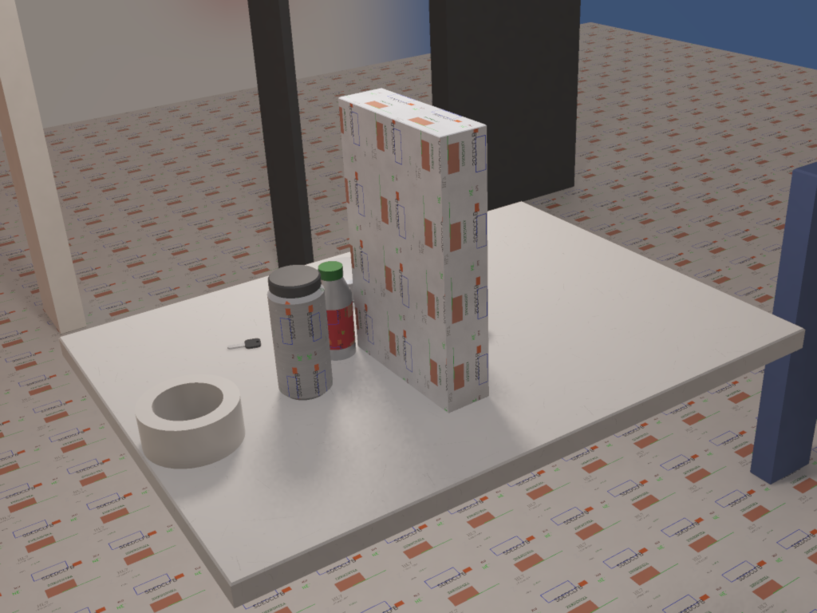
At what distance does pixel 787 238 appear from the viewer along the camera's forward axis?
81.17 inches

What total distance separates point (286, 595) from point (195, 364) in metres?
0.996

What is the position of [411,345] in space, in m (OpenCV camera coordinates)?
(0.003, 0.044, 1.117)

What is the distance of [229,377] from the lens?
1184 millimetres

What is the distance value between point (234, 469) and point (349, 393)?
17.8 cm

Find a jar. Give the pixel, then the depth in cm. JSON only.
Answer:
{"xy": [300, 332], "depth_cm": 108.3}

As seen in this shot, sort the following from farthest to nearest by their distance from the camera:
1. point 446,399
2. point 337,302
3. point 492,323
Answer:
point 492,323 > point 337,302 > point 446,399

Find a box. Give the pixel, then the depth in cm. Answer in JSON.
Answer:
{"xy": [419, 242], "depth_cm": 103.6}

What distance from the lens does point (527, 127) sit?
3858mm

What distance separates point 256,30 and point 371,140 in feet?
6.929

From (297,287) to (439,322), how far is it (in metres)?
0.158

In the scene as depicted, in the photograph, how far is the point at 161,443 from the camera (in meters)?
1.012

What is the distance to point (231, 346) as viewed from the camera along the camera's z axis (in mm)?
1245

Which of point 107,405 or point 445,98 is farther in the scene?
point 445,98

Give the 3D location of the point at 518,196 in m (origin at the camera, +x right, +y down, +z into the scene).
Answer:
(0.444, -0.444, 3.964)

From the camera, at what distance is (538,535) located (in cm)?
218.6

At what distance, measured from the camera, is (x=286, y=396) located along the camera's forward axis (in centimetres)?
113.2

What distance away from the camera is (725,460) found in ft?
7.880

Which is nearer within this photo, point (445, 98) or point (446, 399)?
point (446, 399)
